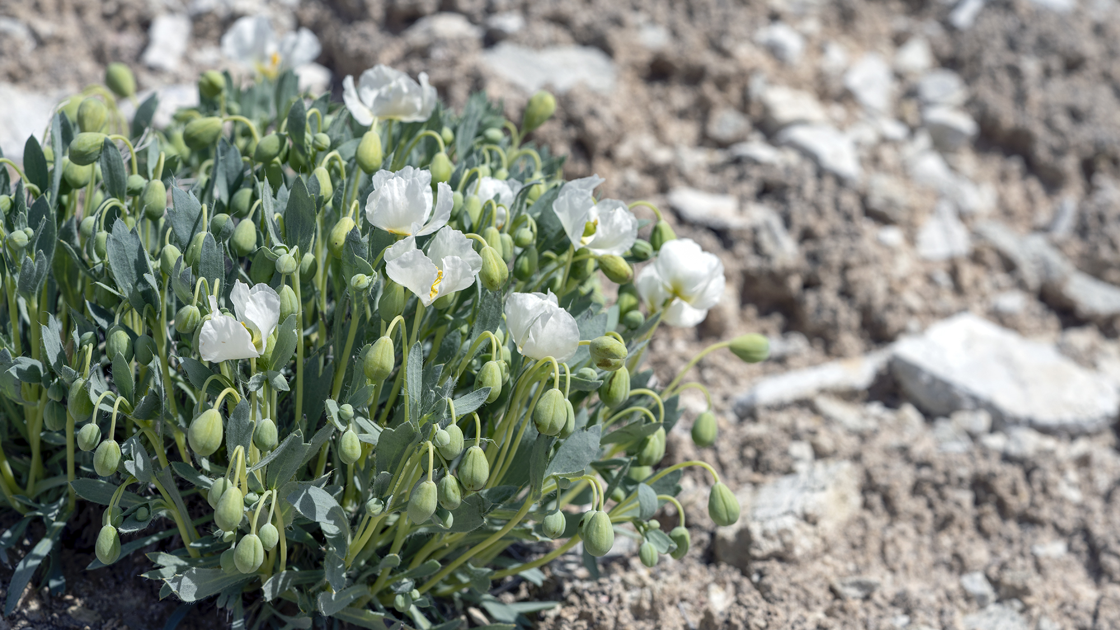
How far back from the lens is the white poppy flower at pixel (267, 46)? around 51.1 cm
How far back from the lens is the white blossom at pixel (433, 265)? around 37.5 cm
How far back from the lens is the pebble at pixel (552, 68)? around 65.4 cm
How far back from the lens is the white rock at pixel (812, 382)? around 57.9 cm
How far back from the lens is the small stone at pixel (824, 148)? around 65.8 cm
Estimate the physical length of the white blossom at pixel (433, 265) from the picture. around 3.0 cm
